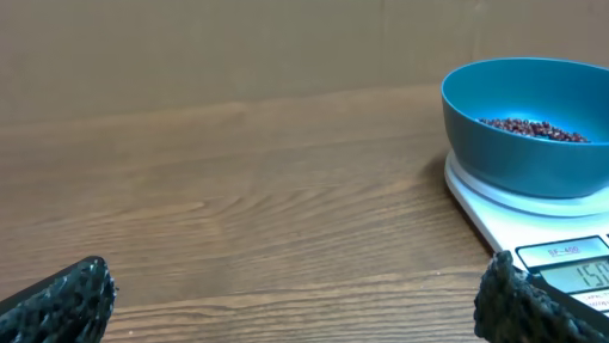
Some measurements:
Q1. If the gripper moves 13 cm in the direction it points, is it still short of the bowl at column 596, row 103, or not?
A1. Yes

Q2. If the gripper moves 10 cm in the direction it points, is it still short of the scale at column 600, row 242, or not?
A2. Yes

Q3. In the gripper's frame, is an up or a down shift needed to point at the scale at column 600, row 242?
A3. Down

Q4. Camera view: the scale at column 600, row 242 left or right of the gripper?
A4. Right

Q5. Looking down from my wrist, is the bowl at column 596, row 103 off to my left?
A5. No

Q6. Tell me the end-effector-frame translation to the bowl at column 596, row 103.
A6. Right: 27.4 cm, then down: 5.2 cm, then forward: 26.8 cm

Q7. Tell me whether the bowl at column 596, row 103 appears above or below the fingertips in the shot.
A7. Above

